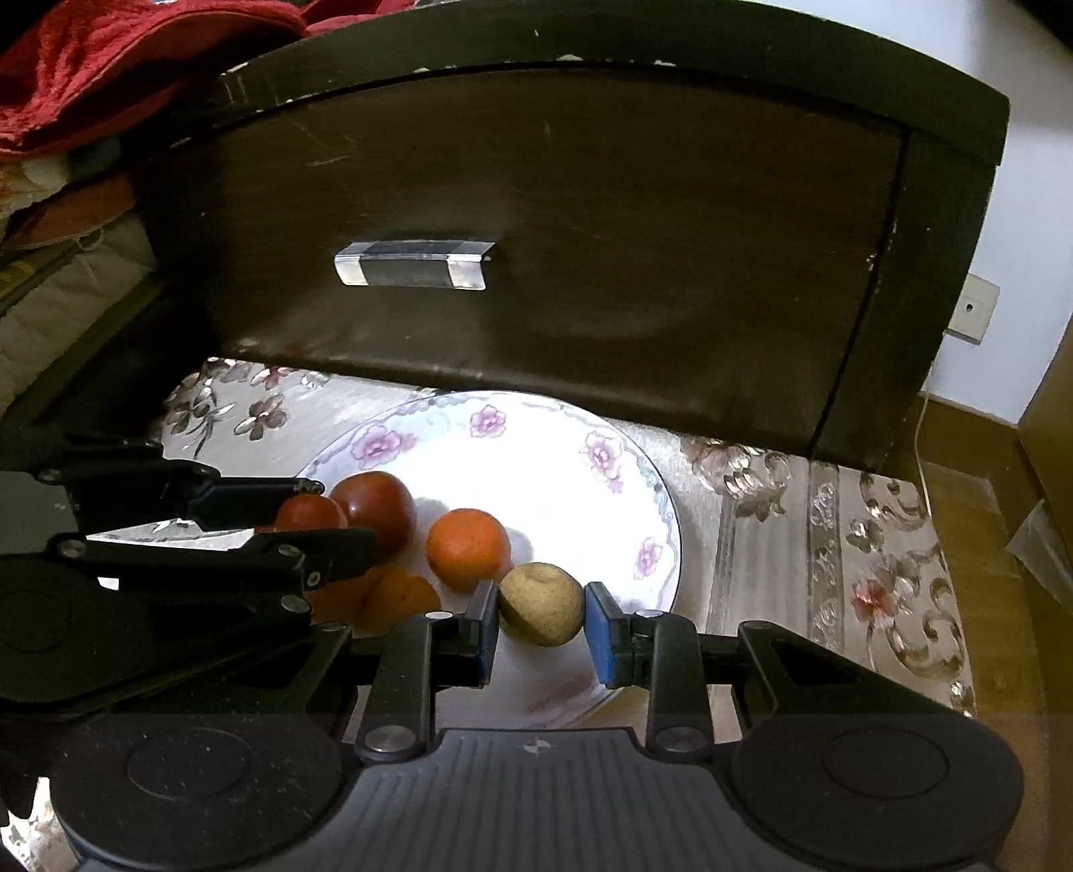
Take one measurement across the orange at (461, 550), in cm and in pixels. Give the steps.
Physical span ≈ 3.5 cm
Edges: (429, 566), (505, 531)
Span in the image = √((505 - 429)² + (566 - 531)²) = 84 px
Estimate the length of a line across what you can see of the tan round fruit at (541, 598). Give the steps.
Physical span ≈ 2.4 cm
Edges: (541, 563), (541, 646)
Span in the image = 646 - 563 = 83 px
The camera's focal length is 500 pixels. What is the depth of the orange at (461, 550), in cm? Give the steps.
Depth = focal length · physical span / span in the image = 500 · 3.5 / 84 = 20.8 cm
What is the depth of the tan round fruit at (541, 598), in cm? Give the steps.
Depth = focal length · physical span / span in the image = 500 · 2.4 / 83 = 14.5 cm
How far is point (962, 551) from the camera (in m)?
0.502
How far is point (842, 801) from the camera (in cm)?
4.0
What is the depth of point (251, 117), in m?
0.195
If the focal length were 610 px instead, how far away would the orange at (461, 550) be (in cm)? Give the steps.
Depth = focal length · physical span / span in the image = 610 · 3.5 / 84 = 25.4 cm
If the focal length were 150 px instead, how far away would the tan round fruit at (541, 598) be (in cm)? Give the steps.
Depth = focal length · physical span / span in the image = 150 · 2.4 / 83 = 4.3 cm
